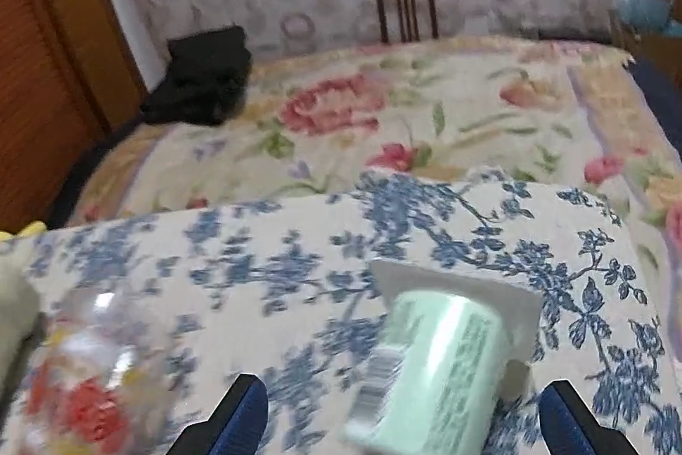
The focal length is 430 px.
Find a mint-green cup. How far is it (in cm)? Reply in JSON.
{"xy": [429, 377], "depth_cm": 12.7}
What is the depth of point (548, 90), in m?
0.843
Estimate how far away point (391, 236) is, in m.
0.238
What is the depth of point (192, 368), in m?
0.196
